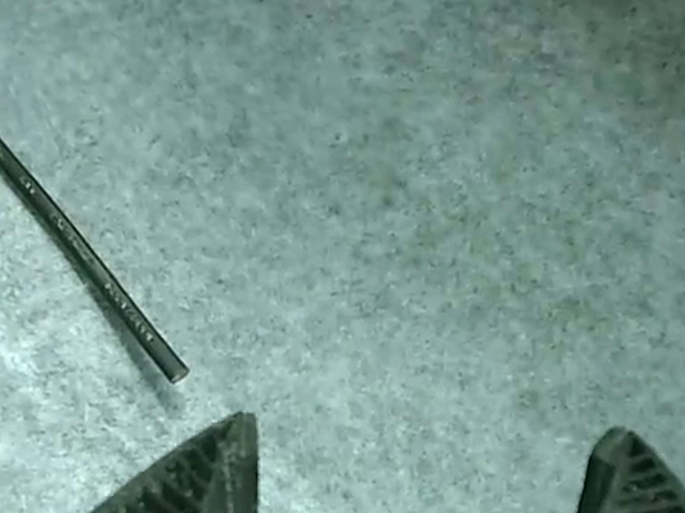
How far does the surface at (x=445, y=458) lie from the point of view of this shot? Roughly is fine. ~17 cm
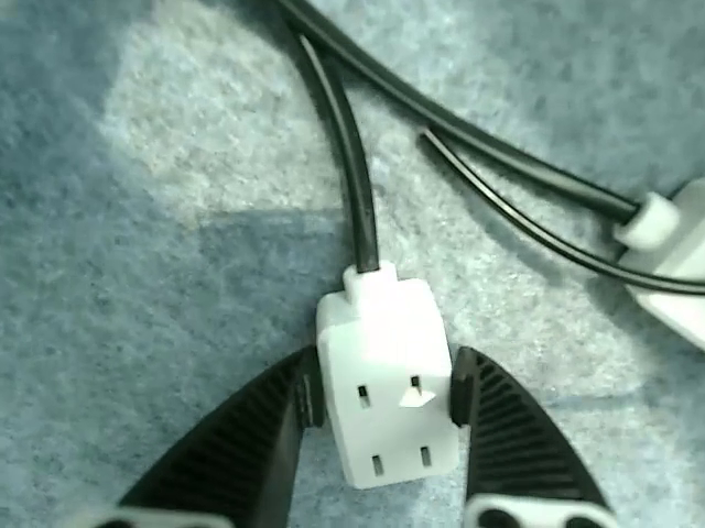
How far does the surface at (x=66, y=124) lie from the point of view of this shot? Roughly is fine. ~11 cm
